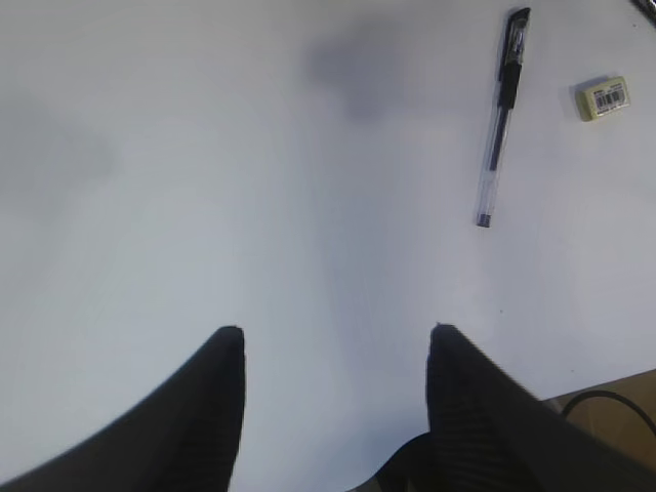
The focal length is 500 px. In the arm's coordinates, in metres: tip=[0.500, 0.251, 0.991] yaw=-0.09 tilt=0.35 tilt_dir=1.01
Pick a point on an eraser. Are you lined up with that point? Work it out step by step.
Eraser: at (602, 97)
Going straight down, the gripper lands at: (278, 258)
Error right in the picture ≈ 0.226 m
Error up in the picture ≈ 0.113 m
Picture right, in the arm's axes = (cos(yaw), sin(yaw)) = (cos(-0.09), sin(-0.09)) = (0.996, -0.090)
Picture up, in the arm's axes = (-sin(yaw), cos(yaw)) = (0.090, 0.996)
Move = error right × picture right + error up × picture up = 0.226 × (0.996, -0.090) + 0.113 × (0.090, 0.996) = (0.235, 0.092) m
New position = tip + move = (0.500, 0.251) + (0.235, 0.092) = (0.735, 0.343) m
Distance to move = √(0.235² + 0.092²) = 0.252 m
Lined up (within 0.02 m)? 0.252 ≥ 0.02, so no
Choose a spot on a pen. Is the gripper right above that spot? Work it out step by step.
Pen: at (501, 118)
Going straight down, the gripper lands at: (278, 258)
Error right in the picture ≈ 0.155 m
Error up in the picture ≈ 0.097 m
Picture right, in the arm's axes = (cos(yaw), sin(yaw)) = (cos(-0.09), sin(-0.09)) = (0.996, -0.090)
Picture up, in the arm's axes = (-sin(yaw), cos(yaw)) = (0.090, 0.996)
Move = error right × picture right + error up × picture up = 0.155 × (0.996, -0.090) + 0.097 × (0.090, 0.996) = (0.163, 0.083) m
New position = tip + move = (0.500, 0.251) + (0.163, 0.083) = (0.663, 0.334) m
Distance to move = √(0.163² + 0.083²) = 0.183 m
Lined up (within 0.02 m)? 0.183 ≥ 0.02, so no
